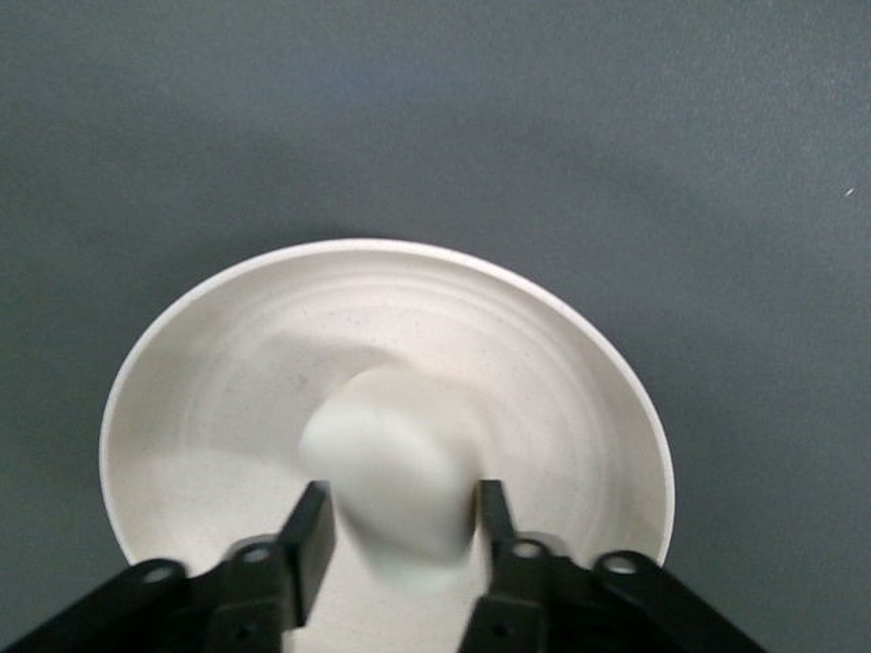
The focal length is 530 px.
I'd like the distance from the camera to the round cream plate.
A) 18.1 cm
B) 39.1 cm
A)
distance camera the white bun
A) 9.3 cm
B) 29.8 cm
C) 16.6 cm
C)
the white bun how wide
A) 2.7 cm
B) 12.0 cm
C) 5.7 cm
C)
